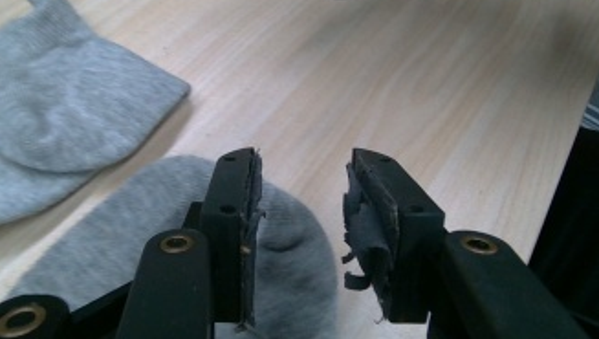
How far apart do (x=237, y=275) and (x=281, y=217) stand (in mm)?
41

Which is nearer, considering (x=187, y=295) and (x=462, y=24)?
(x=187, y=295)

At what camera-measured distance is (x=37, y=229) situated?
0.402 feet

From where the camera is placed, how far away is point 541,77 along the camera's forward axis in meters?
0.195

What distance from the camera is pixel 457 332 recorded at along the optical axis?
0.230 ft

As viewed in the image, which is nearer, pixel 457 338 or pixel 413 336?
pixel 457 338

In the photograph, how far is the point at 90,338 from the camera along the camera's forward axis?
6.2 cm

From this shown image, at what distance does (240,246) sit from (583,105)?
0.189 metres

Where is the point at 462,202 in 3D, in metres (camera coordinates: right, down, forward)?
(0.061, 0.012, 0.155)

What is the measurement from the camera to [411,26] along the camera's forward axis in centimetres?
19.7

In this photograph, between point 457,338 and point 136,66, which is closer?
point 457,338

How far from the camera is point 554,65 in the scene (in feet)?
0.659

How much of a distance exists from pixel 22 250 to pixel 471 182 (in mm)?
161

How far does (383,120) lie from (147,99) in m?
0.094

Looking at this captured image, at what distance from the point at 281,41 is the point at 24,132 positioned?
0.359 ft

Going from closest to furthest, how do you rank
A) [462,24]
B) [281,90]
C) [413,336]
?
[413,336], [281,90], [462,24]

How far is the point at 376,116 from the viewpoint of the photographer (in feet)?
0.550

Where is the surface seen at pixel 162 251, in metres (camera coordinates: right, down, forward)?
(-0.023, 0.014, 0.065)

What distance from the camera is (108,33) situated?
165 millimetres

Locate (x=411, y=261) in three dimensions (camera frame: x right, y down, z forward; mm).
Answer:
(21, 17, 78)

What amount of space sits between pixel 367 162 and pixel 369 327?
59 millimetres

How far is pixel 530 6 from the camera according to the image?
0.220 meters

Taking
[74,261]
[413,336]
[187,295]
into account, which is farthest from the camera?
[413,336]
